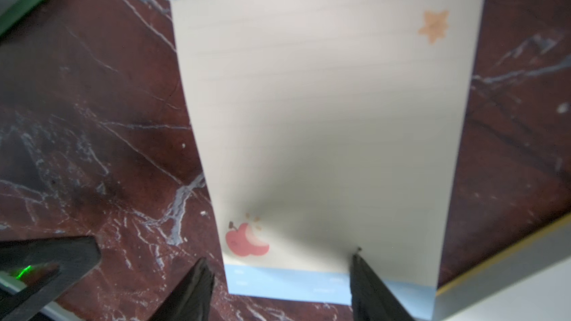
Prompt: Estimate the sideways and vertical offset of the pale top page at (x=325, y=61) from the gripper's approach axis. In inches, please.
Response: right: 0.6 and up: 3.0

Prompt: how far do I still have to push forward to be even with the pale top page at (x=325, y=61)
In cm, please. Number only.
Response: 1.6

